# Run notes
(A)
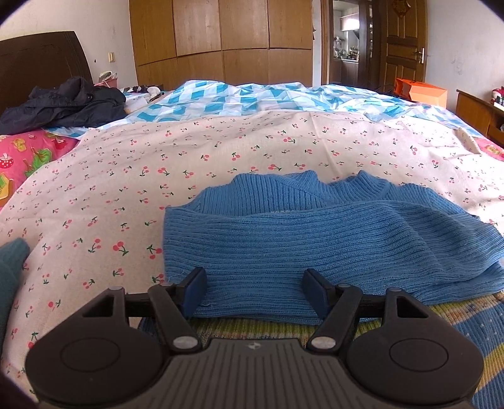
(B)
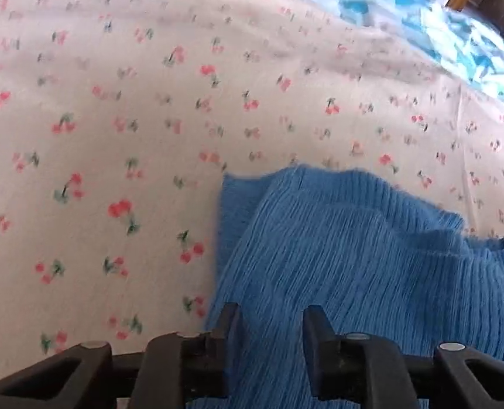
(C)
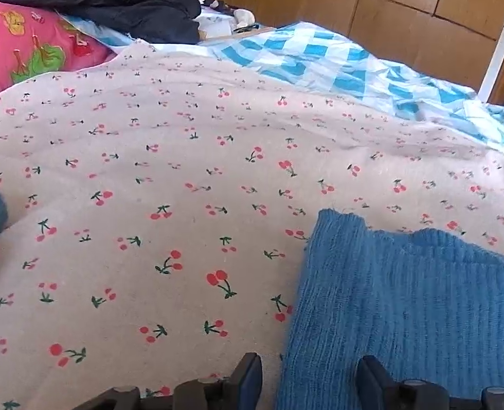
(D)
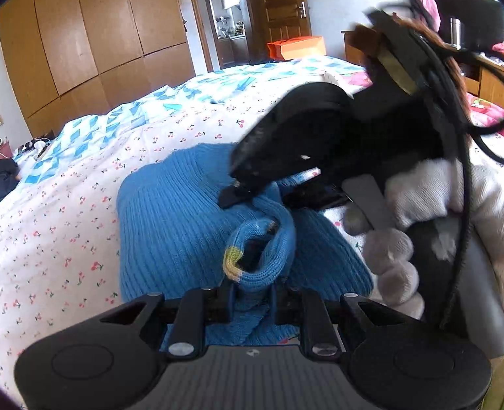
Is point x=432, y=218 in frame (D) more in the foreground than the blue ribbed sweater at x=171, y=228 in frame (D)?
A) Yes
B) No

A) Yes

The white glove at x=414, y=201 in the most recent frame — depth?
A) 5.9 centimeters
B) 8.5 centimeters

B) 8.5 centimeters

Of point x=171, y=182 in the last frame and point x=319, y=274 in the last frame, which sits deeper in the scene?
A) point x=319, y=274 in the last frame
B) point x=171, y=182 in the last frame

B) point x=171, y=182 in the last frame

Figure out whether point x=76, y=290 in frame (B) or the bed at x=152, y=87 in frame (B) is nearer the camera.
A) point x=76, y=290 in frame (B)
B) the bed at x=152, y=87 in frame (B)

A) point x=76, y=290 in frame (B)

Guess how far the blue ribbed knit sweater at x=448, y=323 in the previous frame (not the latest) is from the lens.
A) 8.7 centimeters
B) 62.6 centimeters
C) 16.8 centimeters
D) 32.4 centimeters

C) 16.8 centimeters

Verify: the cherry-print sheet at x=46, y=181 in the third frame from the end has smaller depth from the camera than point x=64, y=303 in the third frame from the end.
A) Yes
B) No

B) No

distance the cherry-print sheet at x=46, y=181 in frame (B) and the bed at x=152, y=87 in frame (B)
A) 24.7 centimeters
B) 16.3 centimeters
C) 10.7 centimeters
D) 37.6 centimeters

C) 10.7 centimeters

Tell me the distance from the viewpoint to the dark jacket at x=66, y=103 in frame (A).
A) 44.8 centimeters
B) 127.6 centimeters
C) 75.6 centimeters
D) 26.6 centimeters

A) 44.8 centimeters

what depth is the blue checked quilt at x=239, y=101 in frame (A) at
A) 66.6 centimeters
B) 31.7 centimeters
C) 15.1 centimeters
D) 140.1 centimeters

A) 66.6 centimeters

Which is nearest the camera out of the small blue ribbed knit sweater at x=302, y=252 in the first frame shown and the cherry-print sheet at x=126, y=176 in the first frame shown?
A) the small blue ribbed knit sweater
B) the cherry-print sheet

A) the small blue ribbed knit sweater

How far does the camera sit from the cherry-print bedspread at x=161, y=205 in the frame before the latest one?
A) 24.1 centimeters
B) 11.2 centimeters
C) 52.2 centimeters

A) 24.1 centimeters

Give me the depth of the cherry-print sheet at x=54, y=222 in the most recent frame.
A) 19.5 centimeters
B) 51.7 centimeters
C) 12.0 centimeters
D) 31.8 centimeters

D) 31.8 centimeters

